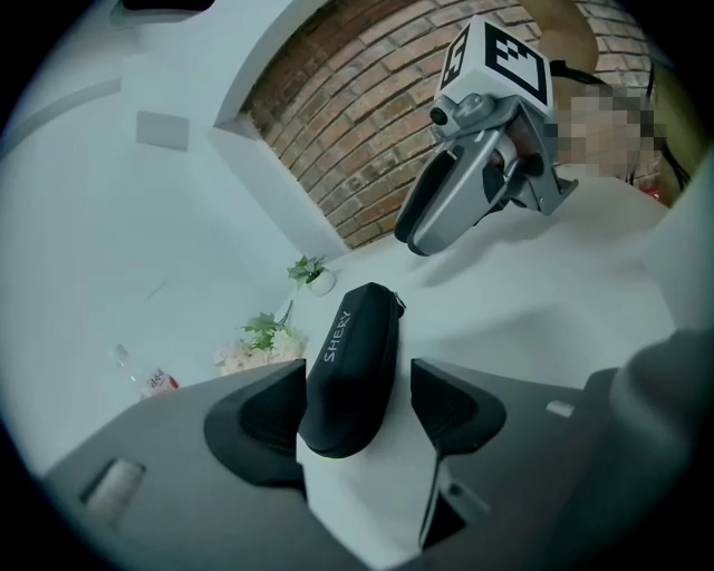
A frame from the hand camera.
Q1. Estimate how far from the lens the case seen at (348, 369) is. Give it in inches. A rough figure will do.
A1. 4 inches

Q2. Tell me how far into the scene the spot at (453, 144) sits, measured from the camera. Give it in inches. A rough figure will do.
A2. 4 inches

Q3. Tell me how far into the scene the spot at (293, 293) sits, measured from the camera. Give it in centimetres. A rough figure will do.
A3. 50 centimetres

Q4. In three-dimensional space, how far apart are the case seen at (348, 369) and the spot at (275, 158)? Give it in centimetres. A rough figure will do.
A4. 74 centimetres

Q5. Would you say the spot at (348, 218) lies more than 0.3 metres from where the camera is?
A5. Yes

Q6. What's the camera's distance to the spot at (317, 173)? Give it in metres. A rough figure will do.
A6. 0.53 metres

